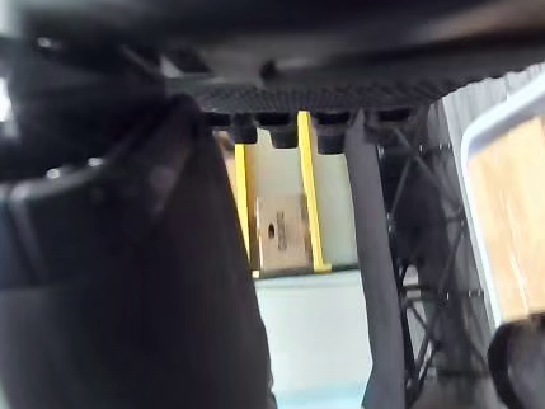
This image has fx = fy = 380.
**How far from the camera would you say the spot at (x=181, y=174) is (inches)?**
2.4 in

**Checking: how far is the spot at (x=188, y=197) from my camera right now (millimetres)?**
63 mm

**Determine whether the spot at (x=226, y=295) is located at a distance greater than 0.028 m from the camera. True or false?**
True

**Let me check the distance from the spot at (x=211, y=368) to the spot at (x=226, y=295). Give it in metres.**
0.012 m

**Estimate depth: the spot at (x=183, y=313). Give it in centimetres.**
6.2 cm

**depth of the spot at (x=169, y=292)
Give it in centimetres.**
6.1 cm

